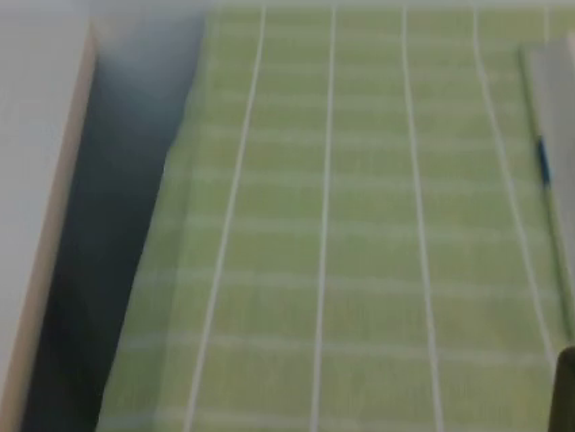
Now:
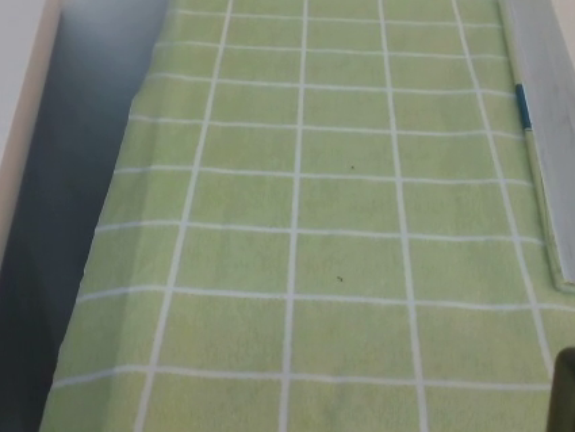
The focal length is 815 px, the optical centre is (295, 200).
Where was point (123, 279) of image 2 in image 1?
[161, 328]
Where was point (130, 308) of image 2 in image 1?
[168, 356]
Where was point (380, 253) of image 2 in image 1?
[404, 305]
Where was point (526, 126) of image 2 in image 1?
[547, 181]
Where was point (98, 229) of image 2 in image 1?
[136, 280]
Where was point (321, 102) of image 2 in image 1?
[348, 154]
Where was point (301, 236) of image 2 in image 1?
[328, 287]
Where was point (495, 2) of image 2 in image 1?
[517, 53]
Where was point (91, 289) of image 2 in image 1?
[130, 337]
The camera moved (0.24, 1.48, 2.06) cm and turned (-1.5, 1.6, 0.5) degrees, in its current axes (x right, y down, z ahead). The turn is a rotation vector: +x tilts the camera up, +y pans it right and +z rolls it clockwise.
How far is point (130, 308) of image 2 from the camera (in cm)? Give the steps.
Same point in image 1: (168, 356)
Lens distortion: small
Without the rotation = (168, 356) rotated by (1.5, -1.6, -0.5) degrees = (147, 336)
Shift in y = 336 − 308 = 28 px
Pixels from centre = 336 − 200 = 136 px
Depth = (focal length × move down − pixels from centre × move ahead) / shift = (815 × 1.48 − 136 × 2.06) / 28 = (1206.2 − 280.16) / 28 = 926.04 / 28 = 33.1 cm
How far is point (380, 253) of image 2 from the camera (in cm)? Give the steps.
Same point in image 1: (404, 305)
Lens distortion: small
Without the rotation = (404, 305) rotated by (1.5, -1.6, -0.5) degrees = (381, 282)
Shift in y = 282 − 253 = 29 px
Pixels from centre = 282 − 200 = 82 px
Depth = (focal length × move down − pixels from centre × move ahead) / shift = (815 × 1.48 − 82 × 2.06) / 29 = (1206.2 − 168.92) / 29 = 1037.28 / 29 = 35.8 cm
